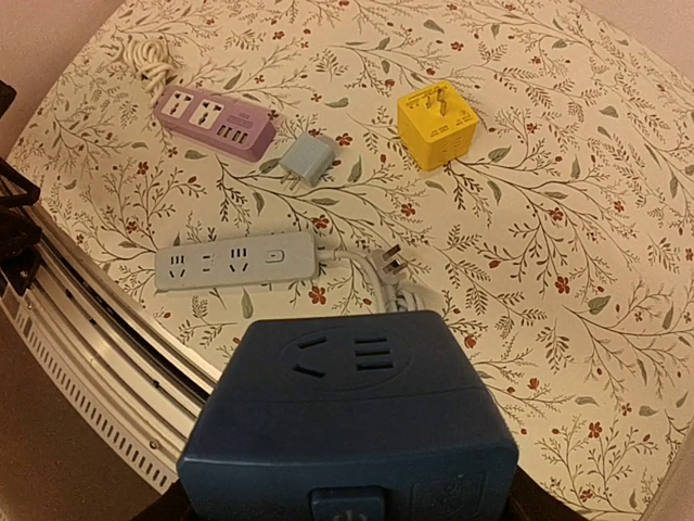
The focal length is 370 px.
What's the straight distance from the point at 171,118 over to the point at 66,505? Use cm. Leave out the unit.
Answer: 53.9
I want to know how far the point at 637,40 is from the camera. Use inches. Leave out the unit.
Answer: 15.4
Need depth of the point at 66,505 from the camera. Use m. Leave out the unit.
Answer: 0.326
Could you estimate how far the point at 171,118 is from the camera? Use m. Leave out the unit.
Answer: 0.384
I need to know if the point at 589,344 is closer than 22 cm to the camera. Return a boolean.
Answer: false
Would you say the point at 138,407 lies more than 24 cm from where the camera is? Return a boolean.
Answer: true
